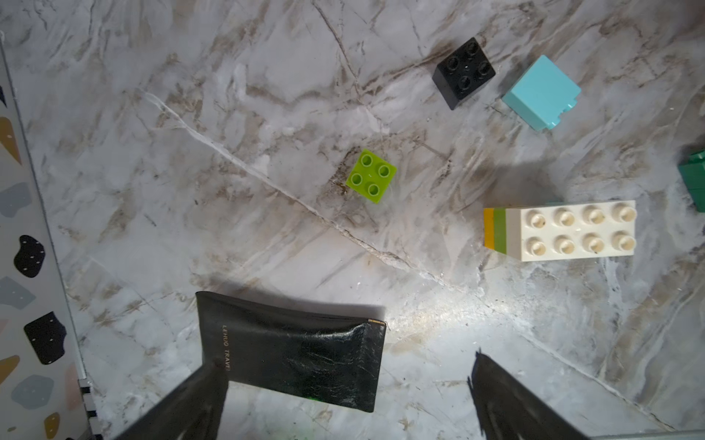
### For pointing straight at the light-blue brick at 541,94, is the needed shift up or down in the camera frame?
up

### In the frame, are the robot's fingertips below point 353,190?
yes

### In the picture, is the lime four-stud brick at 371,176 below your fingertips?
no

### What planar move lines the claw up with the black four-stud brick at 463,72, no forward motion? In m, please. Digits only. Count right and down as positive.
(0.087, -0.103)

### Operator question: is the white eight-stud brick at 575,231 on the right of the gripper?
yes

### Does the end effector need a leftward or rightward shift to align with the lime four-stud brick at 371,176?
right

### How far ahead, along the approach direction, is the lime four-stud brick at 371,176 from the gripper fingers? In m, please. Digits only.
0.135

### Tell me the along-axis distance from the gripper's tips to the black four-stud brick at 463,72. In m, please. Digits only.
0.153

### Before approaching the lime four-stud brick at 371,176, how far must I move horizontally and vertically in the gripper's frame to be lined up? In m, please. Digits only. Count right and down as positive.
(0.019, -0.032)

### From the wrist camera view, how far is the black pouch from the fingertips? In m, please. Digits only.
0.152

